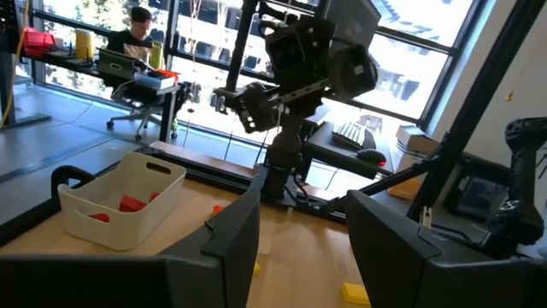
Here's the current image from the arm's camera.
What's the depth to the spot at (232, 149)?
3.14 meters
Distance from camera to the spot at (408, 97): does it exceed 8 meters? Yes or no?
no
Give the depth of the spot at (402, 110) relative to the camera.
3.40 meters
